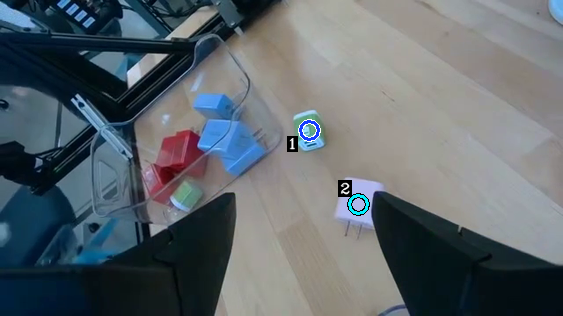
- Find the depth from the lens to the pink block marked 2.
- Approx. 28.8 centimetres
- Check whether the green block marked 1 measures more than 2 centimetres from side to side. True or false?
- True
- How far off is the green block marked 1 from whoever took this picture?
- Approx. 34.8 centimetres
